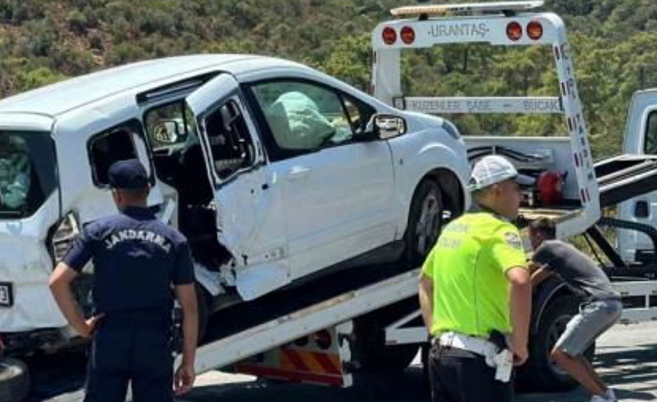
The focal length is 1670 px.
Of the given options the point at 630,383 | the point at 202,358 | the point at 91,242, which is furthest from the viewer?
the point at 630,383

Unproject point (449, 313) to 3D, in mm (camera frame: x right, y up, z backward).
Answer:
(482, -448, -6681)

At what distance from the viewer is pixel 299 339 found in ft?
36.4

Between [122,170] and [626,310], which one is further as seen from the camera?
[626,310]

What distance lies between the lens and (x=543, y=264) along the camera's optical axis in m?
11.3

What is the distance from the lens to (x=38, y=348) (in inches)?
396

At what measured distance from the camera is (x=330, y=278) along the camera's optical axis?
11483mm

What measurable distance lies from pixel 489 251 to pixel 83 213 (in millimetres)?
3817

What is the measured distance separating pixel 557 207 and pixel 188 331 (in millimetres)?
5928

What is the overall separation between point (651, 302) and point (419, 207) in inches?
92.4

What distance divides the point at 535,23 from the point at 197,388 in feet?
12.2

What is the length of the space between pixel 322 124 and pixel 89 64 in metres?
42.8

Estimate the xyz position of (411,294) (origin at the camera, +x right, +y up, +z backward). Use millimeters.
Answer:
(574, -646, -11580)

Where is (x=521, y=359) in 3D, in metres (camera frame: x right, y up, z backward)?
(0.76, -0.63, -6.64)

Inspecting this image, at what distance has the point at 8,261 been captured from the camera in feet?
31.9

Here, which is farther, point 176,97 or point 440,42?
point 440,42

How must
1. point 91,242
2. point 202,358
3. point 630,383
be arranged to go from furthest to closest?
point 630,383 > point 202,358 > point 91,242

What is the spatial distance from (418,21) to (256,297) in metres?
3.48

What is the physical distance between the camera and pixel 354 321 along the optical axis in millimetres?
11992

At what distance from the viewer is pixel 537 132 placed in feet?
91.4

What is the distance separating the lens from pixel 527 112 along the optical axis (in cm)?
1261

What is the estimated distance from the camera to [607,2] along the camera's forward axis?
7610 cm
